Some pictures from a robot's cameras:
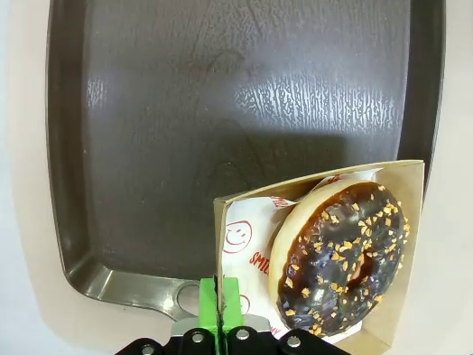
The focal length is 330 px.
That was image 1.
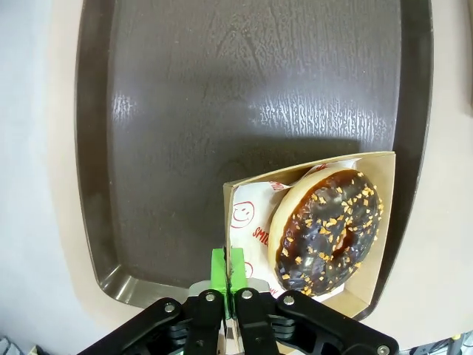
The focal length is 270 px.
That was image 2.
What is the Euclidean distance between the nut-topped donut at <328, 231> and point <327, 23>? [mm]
I'd say 156mm.
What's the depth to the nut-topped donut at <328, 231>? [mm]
About 152mm.
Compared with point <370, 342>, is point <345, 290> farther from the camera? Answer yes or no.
yes
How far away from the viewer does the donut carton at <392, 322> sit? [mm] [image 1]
Estimated at 193mm.
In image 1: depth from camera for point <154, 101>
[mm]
Approximately 231mm.
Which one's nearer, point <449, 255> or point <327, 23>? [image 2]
Point <327, 23> is nearer.
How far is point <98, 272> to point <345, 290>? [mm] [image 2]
About 240mm.
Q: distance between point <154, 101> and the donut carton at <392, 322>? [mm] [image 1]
My estimate is 232mm.
